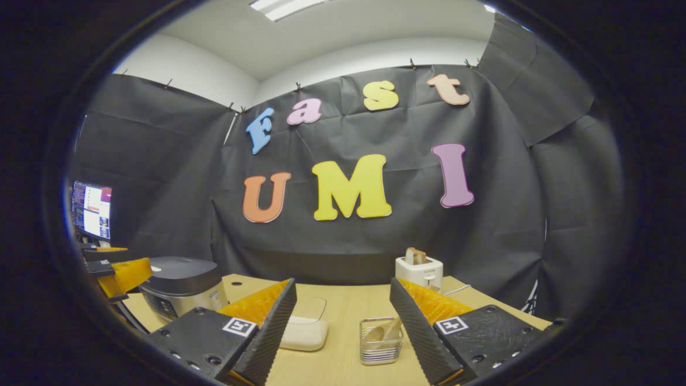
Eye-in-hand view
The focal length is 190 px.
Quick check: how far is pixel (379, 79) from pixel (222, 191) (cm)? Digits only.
127.2
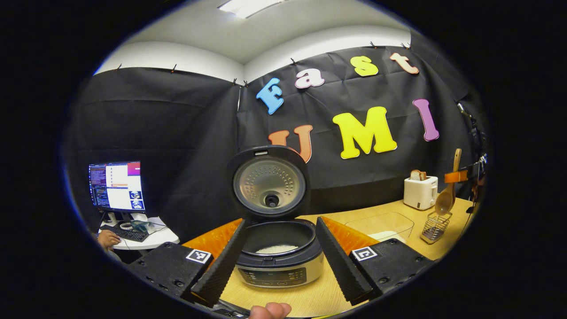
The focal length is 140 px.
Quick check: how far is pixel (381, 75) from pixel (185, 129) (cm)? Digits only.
131.1
